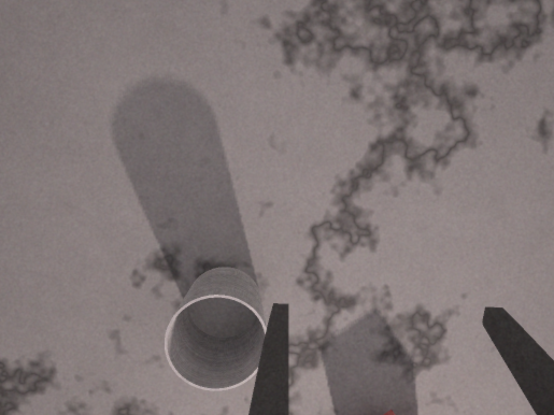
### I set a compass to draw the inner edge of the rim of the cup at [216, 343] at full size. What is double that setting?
5.0 cm

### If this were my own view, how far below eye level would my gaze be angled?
77 deg

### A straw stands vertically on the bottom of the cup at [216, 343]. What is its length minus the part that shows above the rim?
4.6 cm

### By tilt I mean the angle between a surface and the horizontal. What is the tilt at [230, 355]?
86 deg

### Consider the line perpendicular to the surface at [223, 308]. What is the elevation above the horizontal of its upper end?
90 deg

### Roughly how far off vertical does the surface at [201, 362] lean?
4 deg

